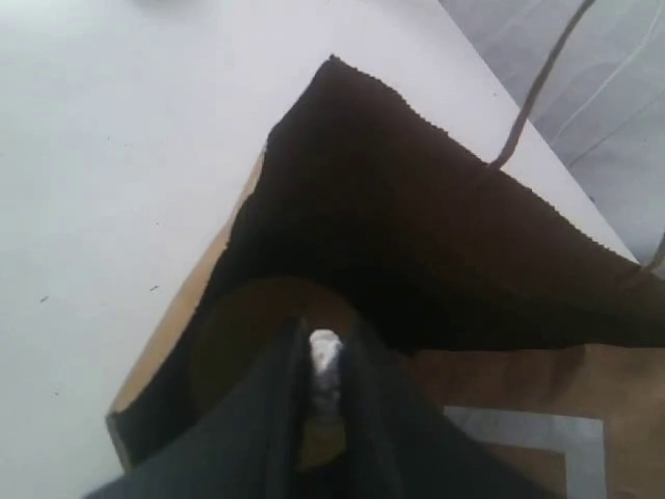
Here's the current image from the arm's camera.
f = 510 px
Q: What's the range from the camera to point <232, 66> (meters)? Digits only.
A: 0.546
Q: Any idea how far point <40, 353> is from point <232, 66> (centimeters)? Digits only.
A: 33.2
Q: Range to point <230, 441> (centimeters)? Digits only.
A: 7.0
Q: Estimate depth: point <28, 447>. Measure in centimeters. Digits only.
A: 34.3
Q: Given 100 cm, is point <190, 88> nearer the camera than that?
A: Yes
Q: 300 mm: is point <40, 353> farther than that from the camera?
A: Yes
